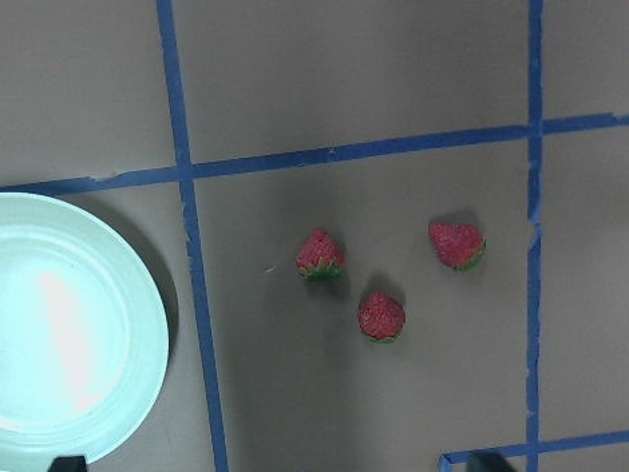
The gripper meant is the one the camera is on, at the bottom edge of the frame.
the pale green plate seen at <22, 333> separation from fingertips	322 millimetres.
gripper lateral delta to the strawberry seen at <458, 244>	133 millimetres to the right.
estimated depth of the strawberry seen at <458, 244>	413 millimetres.
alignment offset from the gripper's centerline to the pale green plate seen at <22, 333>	164 millimetres to the left; 30 millimetres down.
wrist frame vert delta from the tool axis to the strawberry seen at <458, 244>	34 millimetres up.
